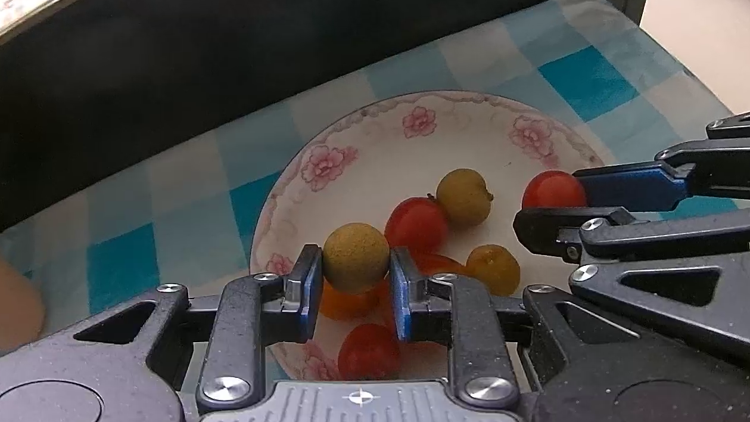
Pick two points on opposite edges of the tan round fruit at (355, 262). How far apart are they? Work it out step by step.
Actual size ≈ 2.4 cm
Opposite edges: (355, 223), (355, 293)
Size in the image = 293 - 223 = 70 px
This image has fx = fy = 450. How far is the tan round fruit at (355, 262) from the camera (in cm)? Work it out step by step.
Depth = focal length · actual size / size in the image = 450 · 2.4 / 70 = 15.4 cm
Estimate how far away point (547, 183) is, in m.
0.163
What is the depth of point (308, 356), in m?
0.181
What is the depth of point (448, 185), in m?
0.219
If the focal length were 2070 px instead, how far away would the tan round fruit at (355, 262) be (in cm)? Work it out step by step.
Depth = focal length · actual size / size in the image = 2070 · 2.4 / 70 = 71.0 cm
